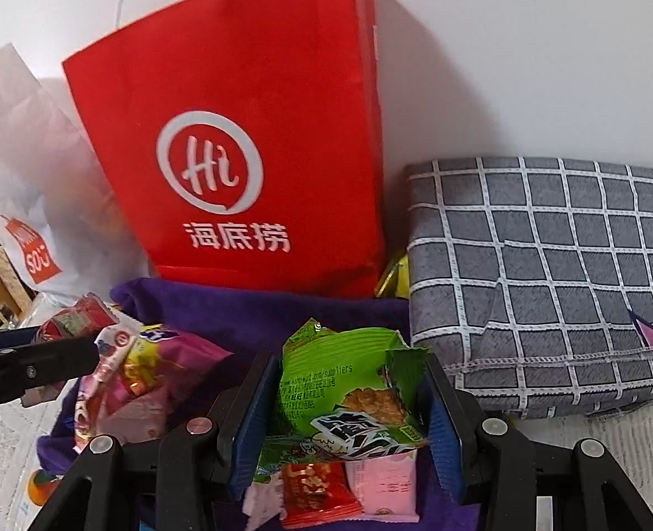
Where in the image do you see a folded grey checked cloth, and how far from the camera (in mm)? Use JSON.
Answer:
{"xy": [563, 284], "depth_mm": 224}

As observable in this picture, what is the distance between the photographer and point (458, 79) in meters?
0.252

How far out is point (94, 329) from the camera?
0.443 ft

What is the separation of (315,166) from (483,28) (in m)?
0.192

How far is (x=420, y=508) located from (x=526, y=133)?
32.6 cm

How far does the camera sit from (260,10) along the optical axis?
14.6cm

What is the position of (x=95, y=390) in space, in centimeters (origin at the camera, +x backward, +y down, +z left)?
(-20.1, 9.1, 17.4)

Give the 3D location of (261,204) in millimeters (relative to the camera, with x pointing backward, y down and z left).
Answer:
(-237, -43, 46)

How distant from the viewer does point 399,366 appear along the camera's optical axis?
100 millimetres

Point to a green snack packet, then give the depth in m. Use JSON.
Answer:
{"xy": [341, 390], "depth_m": 0.094}

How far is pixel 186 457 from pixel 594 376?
0.811ft

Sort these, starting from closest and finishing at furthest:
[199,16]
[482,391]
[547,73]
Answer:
[199,16] → [482,391] → [547,73]

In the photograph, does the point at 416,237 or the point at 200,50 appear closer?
the point at 200,50

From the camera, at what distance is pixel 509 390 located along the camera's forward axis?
182mm

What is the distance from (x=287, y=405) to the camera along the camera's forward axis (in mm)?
99

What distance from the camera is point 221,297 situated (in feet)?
0.985

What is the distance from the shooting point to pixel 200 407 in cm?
24.9

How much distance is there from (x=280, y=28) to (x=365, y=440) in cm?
19.6

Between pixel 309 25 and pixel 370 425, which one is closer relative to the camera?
pixel 370 425
